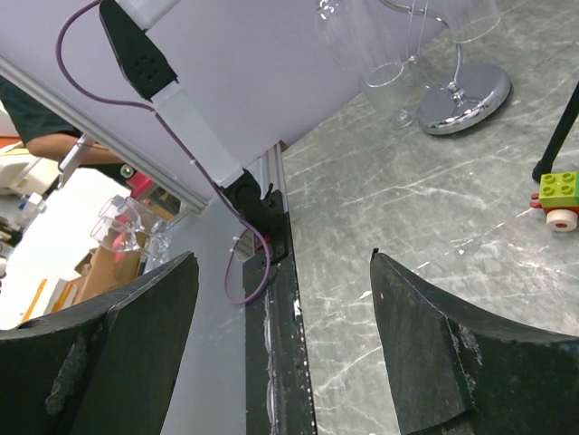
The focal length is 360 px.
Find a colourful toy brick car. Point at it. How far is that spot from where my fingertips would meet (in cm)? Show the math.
Where the fingertips would meet: pixel (283, 259), depth ≈ 14.9 cm
Colourful toy brick car: pixel (557, 197), depth ≈ 36.6 cm
Ahead = object depth - fingertip depth = 36.6 - 14.9 = 21.7 cm
Right of the fingertips ≈ 27.8 cm
Down from the fingertips ≈ -3.7 cm
Straight-line distance = sqrt(ahead^2 + right^2 + down^2) = sqrt(21.7^2 + 27.8^2 + (-3.7)^2) = 35.5 cm
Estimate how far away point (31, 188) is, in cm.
257.9
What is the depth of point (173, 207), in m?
1.275
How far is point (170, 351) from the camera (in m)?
0.116
